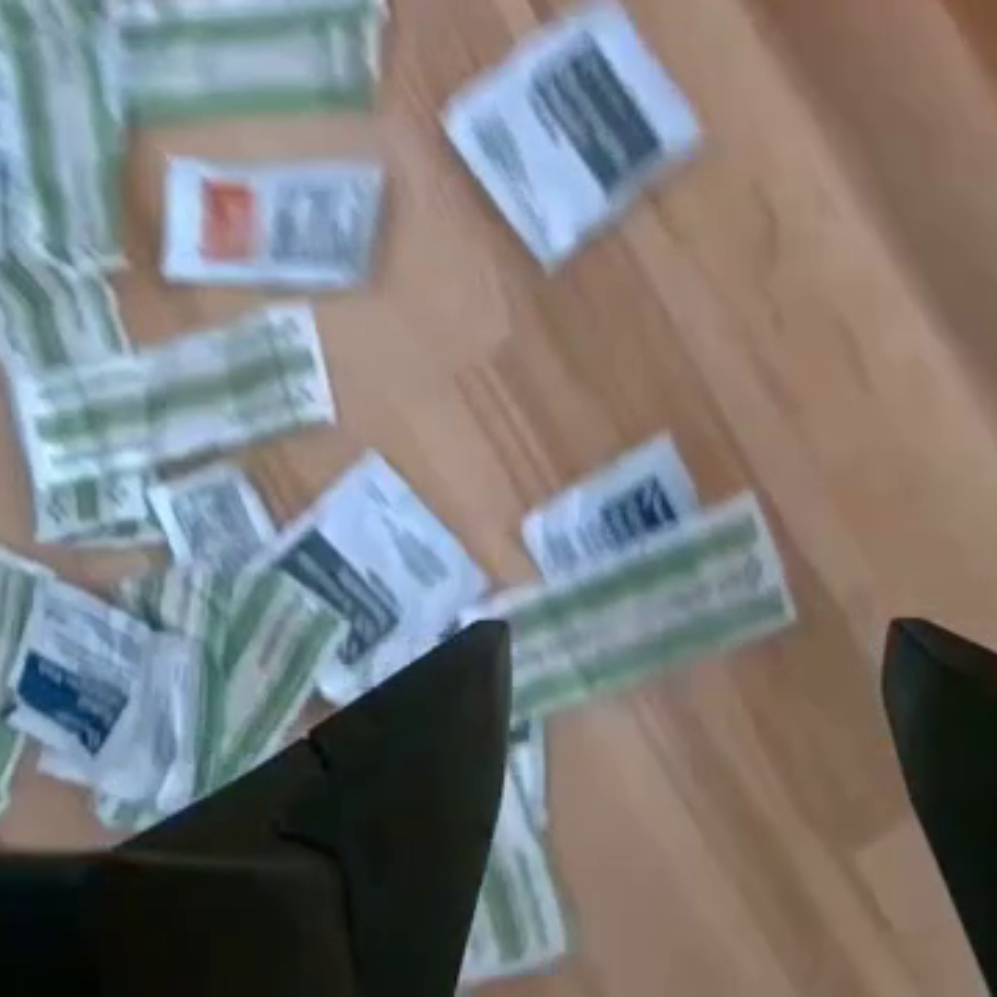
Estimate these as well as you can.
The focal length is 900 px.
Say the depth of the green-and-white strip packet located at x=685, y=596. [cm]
24.9
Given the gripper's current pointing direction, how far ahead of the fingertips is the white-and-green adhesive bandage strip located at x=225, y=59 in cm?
17.9
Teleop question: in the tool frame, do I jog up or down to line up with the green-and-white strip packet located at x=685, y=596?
down
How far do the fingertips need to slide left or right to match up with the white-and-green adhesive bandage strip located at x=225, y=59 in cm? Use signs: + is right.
-12.4
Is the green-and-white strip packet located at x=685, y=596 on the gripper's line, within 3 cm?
no
